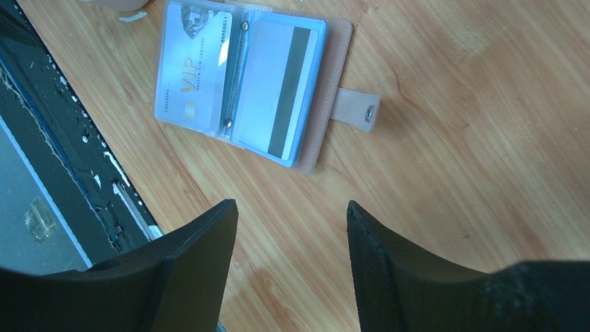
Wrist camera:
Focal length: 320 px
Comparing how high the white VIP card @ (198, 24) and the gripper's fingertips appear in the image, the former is higher.
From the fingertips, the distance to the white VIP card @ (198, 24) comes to 0.16 m.
